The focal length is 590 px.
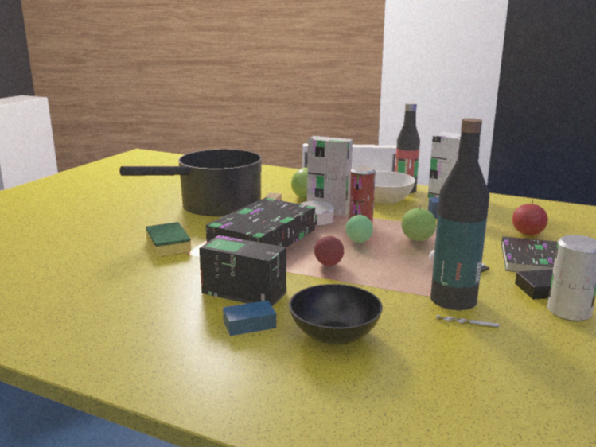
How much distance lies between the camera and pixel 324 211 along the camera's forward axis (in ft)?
4.27

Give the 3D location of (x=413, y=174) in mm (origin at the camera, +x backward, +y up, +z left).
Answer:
(-1529, 127, -300)

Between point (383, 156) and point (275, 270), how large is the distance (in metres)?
1.67

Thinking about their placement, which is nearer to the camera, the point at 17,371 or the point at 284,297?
the point at 17,371

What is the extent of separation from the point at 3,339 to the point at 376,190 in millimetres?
866

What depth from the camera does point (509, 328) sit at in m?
0.90

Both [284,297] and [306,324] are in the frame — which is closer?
[306,324]

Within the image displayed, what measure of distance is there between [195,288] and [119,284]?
13.6 centimetres

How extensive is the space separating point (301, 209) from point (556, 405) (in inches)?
26.07

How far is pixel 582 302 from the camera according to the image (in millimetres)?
903

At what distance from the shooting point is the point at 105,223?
4.358 ft

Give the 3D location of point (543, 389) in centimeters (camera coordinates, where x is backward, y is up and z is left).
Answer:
(-75.6, -21.2, -31.4)

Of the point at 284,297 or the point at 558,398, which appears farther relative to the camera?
the point at 284,297

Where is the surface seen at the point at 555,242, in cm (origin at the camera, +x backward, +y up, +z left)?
(-118.1, -3.7, -51.5)

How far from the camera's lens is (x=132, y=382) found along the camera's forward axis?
766 millimetres

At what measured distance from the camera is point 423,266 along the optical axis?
1.11m

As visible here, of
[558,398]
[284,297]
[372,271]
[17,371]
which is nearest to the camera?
[558,398]

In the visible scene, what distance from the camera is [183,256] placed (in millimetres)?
1152

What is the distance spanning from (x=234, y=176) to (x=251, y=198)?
0.08 metres

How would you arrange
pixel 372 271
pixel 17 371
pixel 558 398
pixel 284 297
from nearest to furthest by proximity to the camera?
pixel 558 398
pixel 17 371
pixel 284 297
pixel 372 271

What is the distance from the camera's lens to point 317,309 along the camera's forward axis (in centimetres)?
91.8

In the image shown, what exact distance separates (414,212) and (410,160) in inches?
13.37

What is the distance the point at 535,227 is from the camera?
1.23 meters
